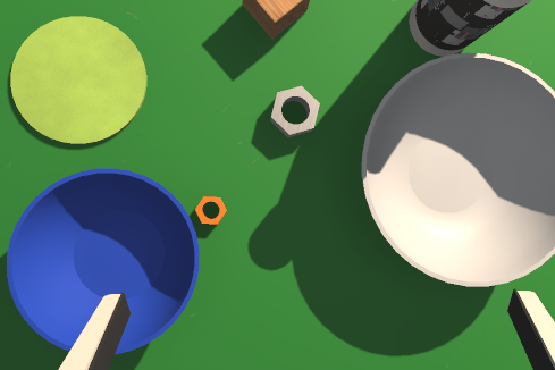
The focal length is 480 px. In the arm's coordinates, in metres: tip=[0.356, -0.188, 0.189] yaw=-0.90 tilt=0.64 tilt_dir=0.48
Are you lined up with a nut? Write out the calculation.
Nut: pixel (203, 203)
Spot straight below the gripper: (271, 233)
Gap right in the image ≈ -0.048 m
Gap up in the image ≈ 0.023 m
Image right, in the arm's axes = (cos(yaw), sin(yaw)) = (cos(-0.90), sin(-0.90)) = (0.622, -0.783)
Image up, in the arm's axes = (-sin(yaw), cos(yaw)) = (0.783, 0.622)
Move = gap right · image right + gap up · image up = -0.048 · (0.622, -0.783) + 0.023 · (0.783, 0.622) = (-0.012, 0.052) m
New position = tip + move = (0.356, -0.188) + (-0.012, 0.052) = (0.344, -0.136) m
Distance to move = √((-0.012)² + 0.052²) = 0.053 m
Lined up (within 0.02 m)? 0.053 ≥ 0.02, so no
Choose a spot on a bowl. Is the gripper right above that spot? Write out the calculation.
Bowl: pixel (102, 255)
Spot straight below the gripper: (271, 233)
Gap right in the image ≈ -0.119 m
Gap up in the image ≈ -0.012 m
Image right, in the arm's axes = (cos(yaw), sin(yaw)) = (cos(-0.90), sin(-0.90)) = (0.622, -0.783)
Image up, in the arm's axes = (-sin(yaw), cos(yaw)) = (0.783, 0.622)
Move = gap right · image right + gap up · image up = -0.119 · (0.622, -0.783) + (-0.012) · (0.783, 0.622) = (-0.083, 0.086) m
New position = tip + move = (0.356, -0.188) + (-0.083, 0.086) = (0.273, -0.102) m
Distance to move = √((-0.083)² + 0.086²) = 0.120 m
Lined up (within 0.02 m)? 0.120 ≥ 0.02, so no
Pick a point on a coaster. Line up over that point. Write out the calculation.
Coaster: pixel (78, 80)
Spot straight below the gripper: (271, 233)
Gap right in the image ≈ -0.137 m
Gap up in the image ≈ 0.114 m
Image right, in the arm's axes = (cos(yaw), sin(yaw)) = (cos(-0.90), sin(-0.90)) = (0.622, -0.783)
Image up, in the arm's axes = (-sin(yaw), cos(yaw)) = (0.783, 0.622)
Move = gap right · image right + gap up · image up = -0.137 · (0.622, -0.783) + 0.114 · (0.783, 0.622) = (0.004, 0.178) m
New position = tip + move = (0.356, -0.188) + (0.004, 0.178) = (0.360, -0.010) m
Distance to move = √(0.004² + 0.178²) = 0.178 m
Lined up to begin with (within 0.02 m)? 0.178 ≥ 0.02, so no
